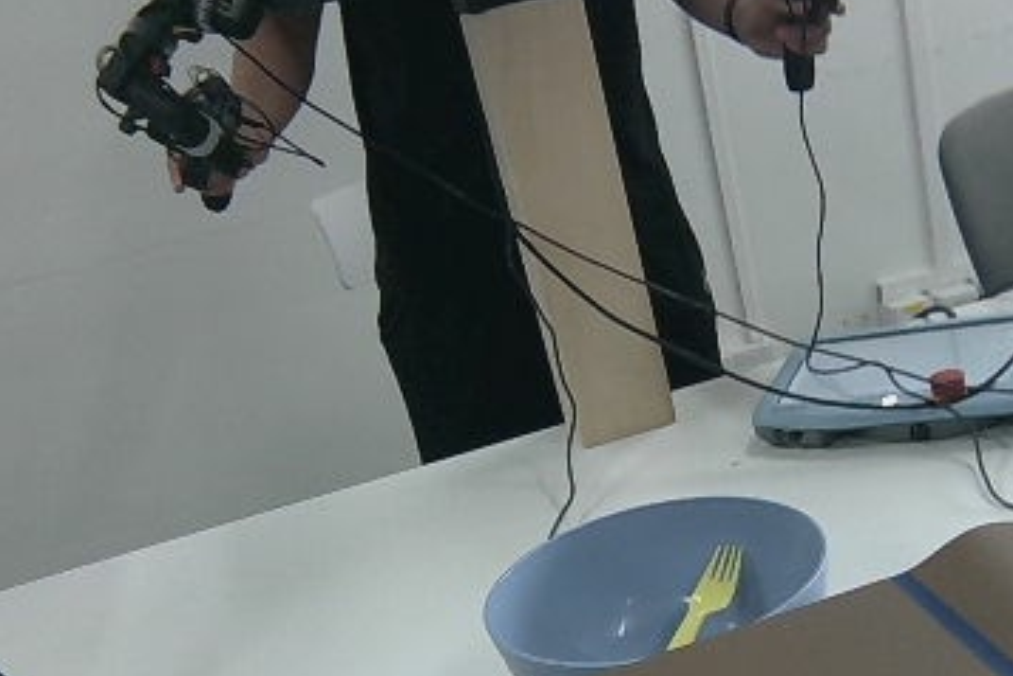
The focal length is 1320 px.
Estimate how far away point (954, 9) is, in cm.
253.2
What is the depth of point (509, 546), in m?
1.058
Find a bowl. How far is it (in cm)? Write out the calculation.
Pixel: (588, 603)
Opposite edges: (488, 633), (816, 524)
Size in the image = √((816 - 488)² + (633 - 524)²) = 346 px
Physical size ≈ 19.6 cm
Distance from the camera = focal length · physical size / size in the image = 1320 · 19.6 / 346 = 74.8 cm
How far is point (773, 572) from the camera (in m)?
0.778
